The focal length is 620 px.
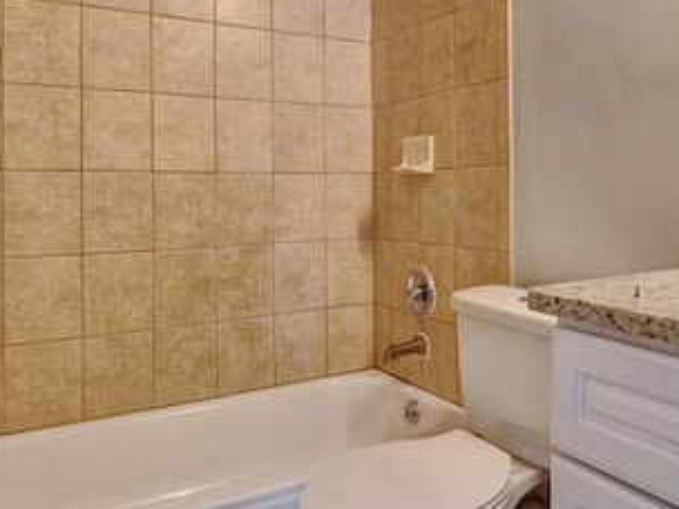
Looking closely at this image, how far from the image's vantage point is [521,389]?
1.36 metres

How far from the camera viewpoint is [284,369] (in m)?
2.24

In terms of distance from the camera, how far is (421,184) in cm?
202

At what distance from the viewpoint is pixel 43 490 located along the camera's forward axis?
193 cm

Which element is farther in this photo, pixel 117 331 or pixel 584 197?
pixel 117 331

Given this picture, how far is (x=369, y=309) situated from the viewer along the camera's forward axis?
2.36 meters

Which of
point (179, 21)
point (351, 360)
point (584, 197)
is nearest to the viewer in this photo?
point (584, 197)

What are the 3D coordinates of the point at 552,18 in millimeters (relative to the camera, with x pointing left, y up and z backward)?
(-559, 617, -1497)

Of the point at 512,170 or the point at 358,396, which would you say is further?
the point at 358,396

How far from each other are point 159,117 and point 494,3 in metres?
1.08

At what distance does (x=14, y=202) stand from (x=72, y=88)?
36 centimetres

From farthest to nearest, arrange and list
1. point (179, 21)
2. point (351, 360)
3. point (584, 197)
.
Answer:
1. point (351, 360)
2. point (179, 21)
3. point (584, 197)

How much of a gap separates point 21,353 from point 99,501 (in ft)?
1.58

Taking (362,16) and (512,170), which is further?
(362,16)

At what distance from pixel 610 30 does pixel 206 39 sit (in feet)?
4.14

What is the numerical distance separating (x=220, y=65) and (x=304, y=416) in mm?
1212

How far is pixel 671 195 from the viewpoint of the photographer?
1.27 meters

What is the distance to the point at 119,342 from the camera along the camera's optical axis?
2014 millimetres

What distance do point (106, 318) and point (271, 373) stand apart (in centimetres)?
57

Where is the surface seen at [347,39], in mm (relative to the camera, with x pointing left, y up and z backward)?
(-35, 795, -2199)

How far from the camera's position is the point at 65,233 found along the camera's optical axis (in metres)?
1.92

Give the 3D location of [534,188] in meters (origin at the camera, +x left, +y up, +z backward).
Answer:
(-0.53, 0.18, -1.60)

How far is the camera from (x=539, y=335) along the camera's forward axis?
1303mm
